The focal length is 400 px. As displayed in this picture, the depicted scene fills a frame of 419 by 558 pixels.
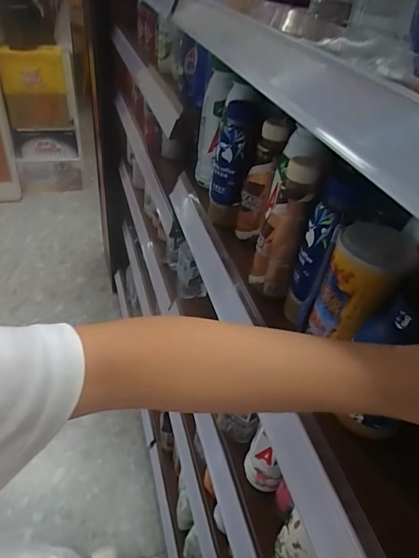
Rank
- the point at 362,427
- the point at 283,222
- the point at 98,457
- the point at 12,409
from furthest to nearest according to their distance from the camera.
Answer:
the point at 98,457, the point at 283,222, the point at 362,427, the point at 12,409

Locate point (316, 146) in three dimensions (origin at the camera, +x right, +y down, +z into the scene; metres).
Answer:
(0.108, -0.133, 0.407)

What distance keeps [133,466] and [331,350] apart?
4.568 ft

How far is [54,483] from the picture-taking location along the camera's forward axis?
1310mm

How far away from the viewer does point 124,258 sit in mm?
1902

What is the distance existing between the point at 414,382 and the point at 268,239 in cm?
24.7

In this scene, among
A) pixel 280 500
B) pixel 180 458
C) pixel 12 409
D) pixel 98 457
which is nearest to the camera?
pixel 12 409

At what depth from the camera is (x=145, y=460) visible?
1439 mm

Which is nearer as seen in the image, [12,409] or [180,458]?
[12,409]

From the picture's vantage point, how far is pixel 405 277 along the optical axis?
0.318m

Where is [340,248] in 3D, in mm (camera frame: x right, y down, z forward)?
(110, -26, 340)

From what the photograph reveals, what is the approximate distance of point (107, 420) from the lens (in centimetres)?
149.6

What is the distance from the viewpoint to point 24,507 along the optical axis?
124.0 cm

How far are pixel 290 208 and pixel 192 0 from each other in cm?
34.6

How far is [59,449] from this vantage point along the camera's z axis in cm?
137.3

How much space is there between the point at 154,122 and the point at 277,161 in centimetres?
65.5

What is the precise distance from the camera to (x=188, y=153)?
1.080 metres

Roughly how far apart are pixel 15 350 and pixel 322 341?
178 millimetres

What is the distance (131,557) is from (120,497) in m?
0.186

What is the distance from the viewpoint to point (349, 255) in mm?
331

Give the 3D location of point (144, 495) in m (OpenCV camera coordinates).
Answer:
(-0.216, 0.720, 1.343)

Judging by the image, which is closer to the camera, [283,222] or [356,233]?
[356,233]
